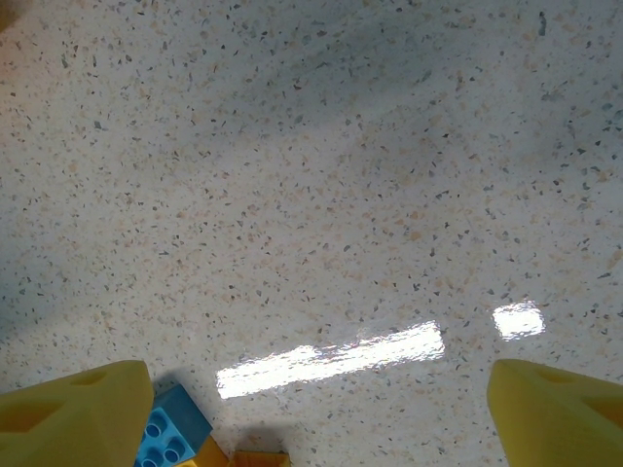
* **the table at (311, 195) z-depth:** 167 millimeters
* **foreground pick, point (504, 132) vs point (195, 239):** point (504, 132)
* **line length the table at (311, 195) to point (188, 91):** 71 millimeters
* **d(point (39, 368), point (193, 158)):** 167 millimeters
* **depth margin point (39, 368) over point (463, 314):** 61 millimeters
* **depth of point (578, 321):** 156 millimeters
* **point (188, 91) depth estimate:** 168 millimeters
